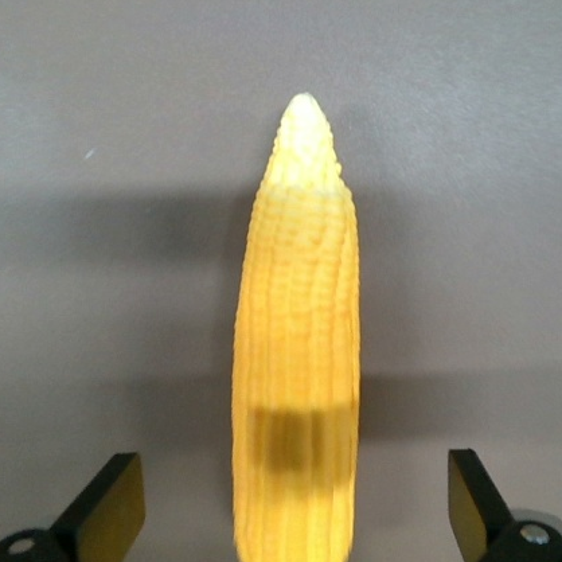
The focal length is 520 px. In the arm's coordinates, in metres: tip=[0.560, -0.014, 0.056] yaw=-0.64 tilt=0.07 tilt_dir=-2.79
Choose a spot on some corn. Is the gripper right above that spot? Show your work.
Corn: pixel (296, 366)
Where the gripper would land: (299, 441)
Error right in the image ≈ -0.001 m
Error up in the image ≈ 0.027 m
Image right, in the arm's axes = (cos(yaw), sin(yaw)) = (cos(-0.64), sin(-0.64)) = (0.802, -0.597)
Image up, in the arm's axes = (-sin(yaw), cos(yaw)) = (0.597, 0.802)
Move = error right × image right + error up × image up = -0.001 × (0.802, -0.597) + 0.027 × (0.597, 0.802) = (0.015, 0.022) m
New position = tip + move = (0.560, -0.014) + (0.015, 0.022) = (0.575, 0.008) m
Length of the move = √(0.015² + 0.022²) = 0.027 m
Lined up (within 0.02 m)? 0.027 ≥ 0.02, so no
